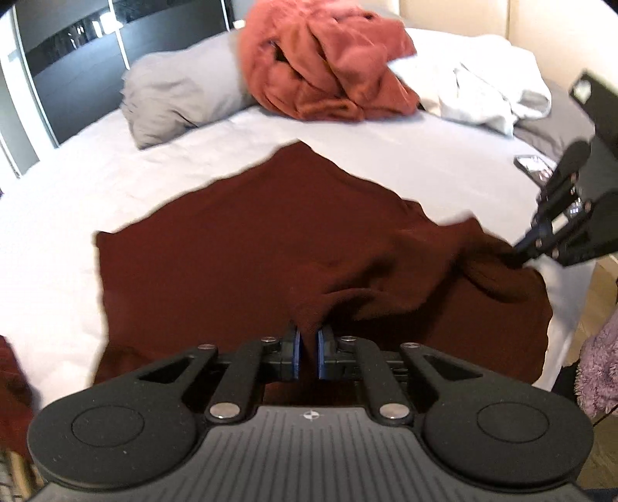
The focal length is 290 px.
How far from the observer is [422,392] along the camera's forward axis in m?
0.07

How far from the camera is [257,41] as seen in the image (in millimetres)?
523

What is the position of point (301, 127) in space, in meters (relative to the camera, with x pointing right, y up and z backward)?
(-0.022, 0.252, -0.515)

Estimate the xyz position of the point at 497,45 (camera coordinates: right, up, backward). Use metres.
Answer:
(0.433, 0.499, -0.428)

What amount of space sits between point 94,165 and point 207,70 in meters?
0.40

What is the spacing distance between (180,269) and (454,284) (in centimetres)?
27.3

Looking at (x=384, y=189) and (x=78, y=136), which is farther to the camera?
(x=78, y=136)

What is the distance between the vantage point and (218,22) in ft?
5.73

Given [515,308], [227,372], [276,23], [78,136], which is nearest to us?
[227,372]

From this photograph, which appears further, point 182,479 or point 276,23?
point 276,23

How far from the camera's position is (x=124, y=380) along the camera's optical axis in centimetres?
6.3

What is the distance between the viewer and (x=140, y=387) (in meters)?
0.06

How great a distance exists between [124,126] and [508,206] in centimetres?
112.0

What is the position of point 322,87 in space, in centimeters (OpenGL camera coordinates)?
(2.0, 32.9, -48.6)

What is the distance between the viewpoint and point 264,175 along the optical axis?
1.272 feet

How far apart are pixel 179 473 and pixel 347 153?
1.468 feet

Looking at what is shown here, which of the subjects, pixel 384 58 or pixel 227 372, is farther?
pixel 384 58

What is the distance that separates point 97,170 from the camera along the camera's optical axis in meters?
0.57

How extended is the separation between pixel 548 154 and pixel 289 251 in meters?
0.54

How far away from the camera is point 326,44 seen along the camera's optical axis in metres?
0.42

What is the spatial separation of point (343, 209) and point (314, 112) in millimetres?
300

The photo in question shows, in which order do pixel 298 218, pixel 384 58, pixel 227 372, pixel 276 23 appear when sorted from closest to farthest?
1. pixel 227 372
2. pixel 298 218
3. pixel 384 58
4. pixel 276 23

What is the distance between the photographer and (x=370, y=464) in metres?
0.04
